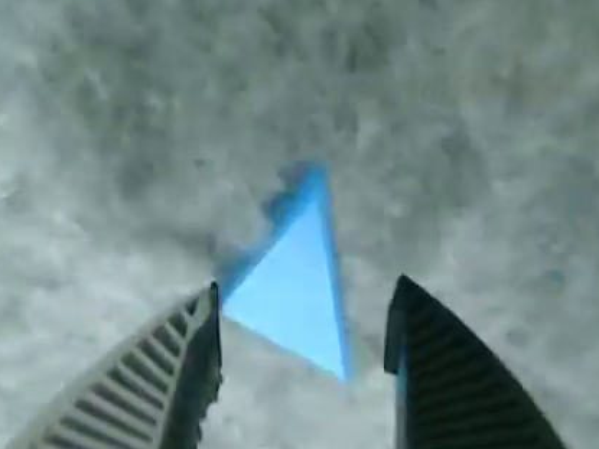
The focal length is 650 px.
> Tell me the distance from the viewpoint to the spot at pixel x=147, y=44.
The spot at pixel x=147, y=44 sits about 10.7cm away.
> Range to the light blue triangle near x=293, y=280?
That's 12.4cm.
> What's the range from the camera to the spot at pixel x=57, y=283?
It's about 12.6cm away.
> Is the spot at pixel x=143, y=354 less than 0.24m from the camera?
yes
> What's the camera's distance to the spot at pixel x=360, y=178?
I'd say 12.0cm.
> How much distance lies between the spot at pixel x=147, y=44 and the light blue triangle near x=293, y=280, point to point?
I get 5.0cm.
